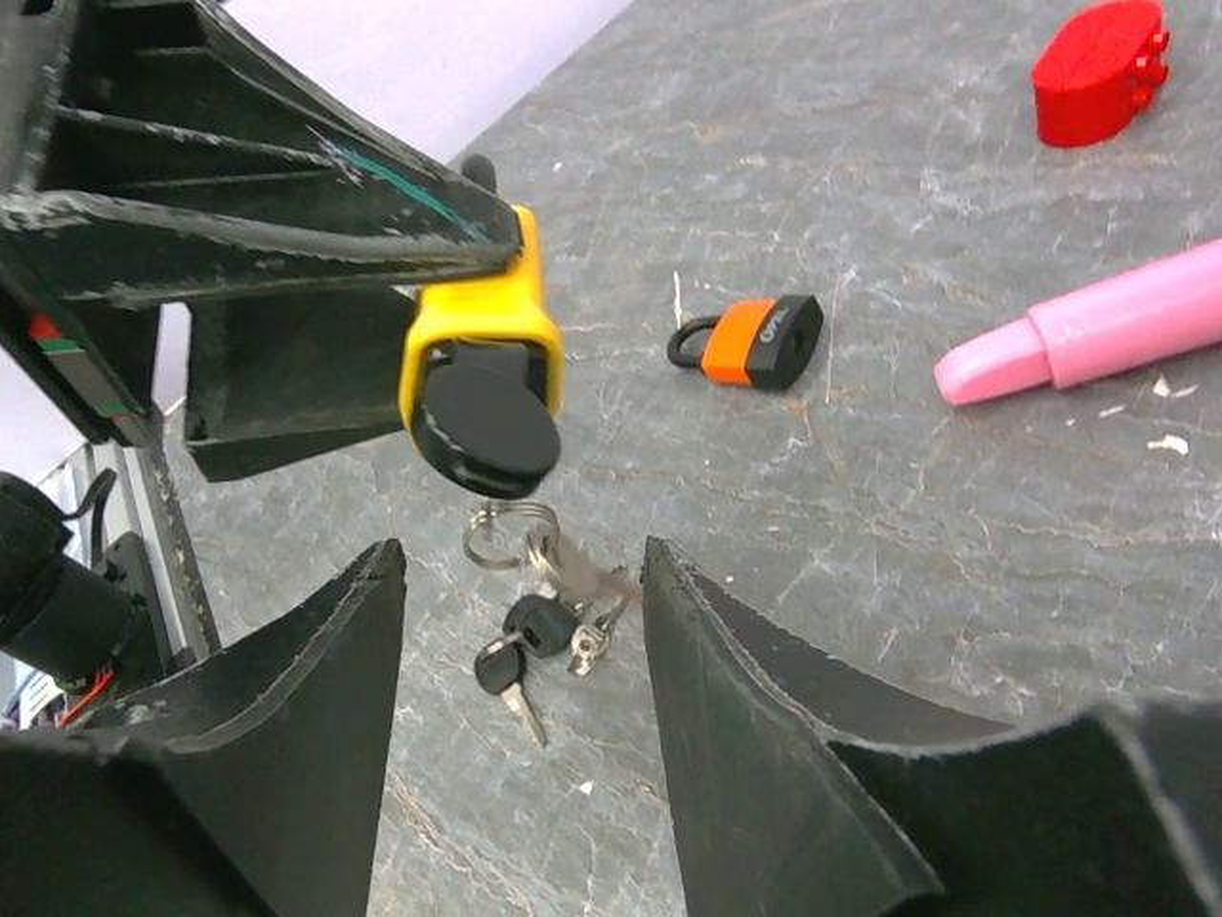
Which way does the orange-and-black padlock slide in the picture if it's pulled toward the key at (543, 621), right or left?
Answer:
left
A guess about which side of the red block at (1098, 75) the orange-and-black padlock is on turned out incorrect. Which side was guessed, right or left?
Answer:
right
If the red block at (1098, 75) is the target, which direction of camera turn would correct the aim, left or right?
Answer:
right
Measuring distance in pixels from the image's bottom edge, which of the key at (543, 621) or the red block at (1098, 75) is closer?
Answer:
the key
